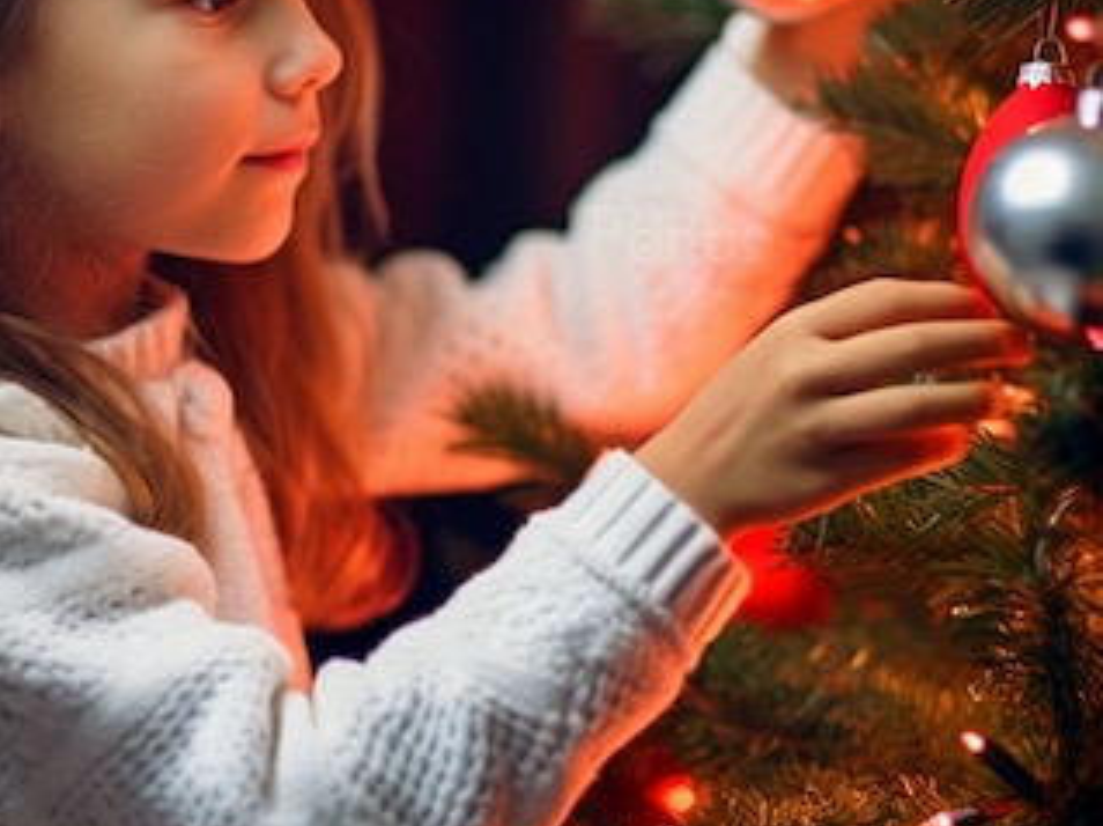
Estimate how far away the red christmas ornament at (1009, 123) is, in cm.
78.3
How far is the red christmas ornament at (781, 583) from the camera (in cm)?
107.6
